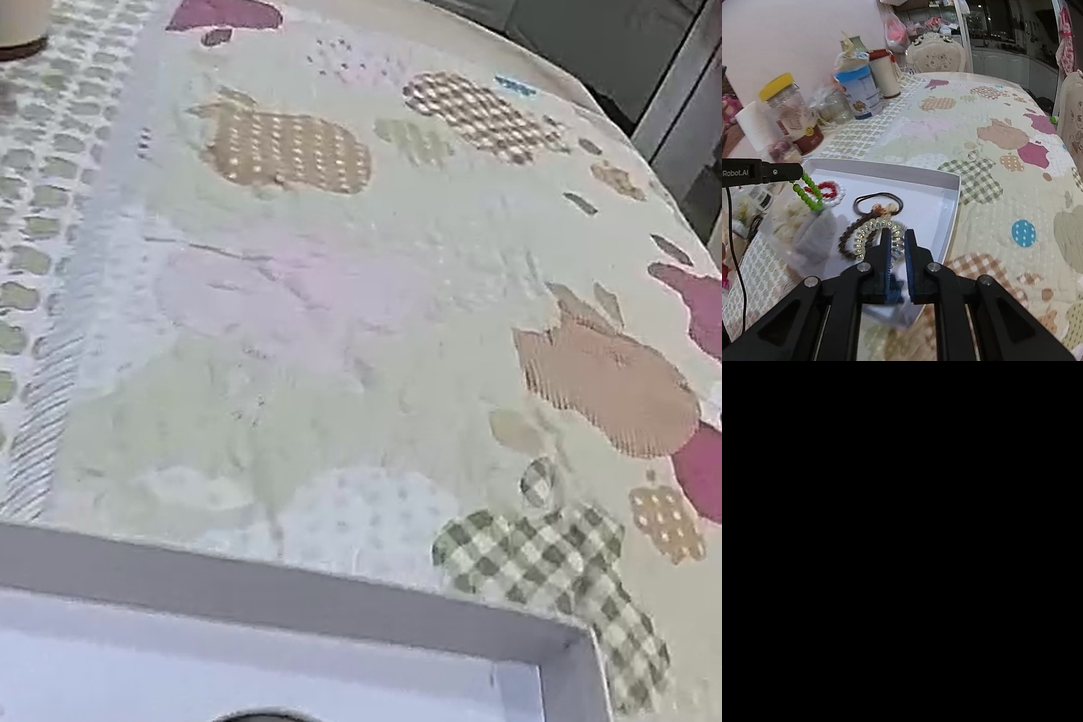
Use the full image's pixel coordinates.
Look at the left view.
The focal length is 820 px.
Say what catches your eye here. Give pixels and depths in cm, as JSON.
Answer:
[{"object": "white tray", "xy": [119, 557], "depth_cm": 23.5}]

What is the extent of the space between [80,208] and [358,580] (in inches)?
9.53

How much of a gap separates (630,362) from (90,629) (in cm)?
34.0

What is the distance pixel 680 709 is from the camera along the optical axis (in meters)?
0.30

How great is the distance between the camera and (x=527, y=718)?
273 mm

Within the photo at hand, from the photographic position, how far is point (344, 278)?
41.2cm

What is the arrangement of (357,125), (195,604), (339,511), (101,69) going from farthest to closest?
1. (357,125)
2. (101,69)
3. (339,511)
4. (195,604)

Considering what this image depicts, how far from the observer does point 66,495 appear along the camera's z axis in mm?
271

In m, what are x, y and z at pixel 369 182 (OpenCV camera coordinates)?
(0.008, -0.108, 0.489)

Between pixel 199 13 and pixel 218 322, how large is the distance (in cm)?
36.8

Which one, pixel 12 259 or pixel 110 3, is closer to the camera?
pixel 12 259

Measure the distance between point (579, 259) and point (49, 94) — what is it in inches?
13.40

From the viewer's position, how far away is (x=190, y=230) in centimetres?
39.9

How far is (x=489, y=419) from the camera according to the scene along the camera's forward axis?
37.6cm

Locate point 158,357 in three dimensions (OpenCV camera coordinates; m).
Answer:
(-0.084, -0.002, 0.332)

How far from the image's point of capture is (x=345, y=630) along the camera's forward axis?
0.869ft

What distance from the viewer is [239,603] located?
0.25 meters

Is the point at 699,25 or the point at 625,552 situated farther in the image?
the point at 699,25
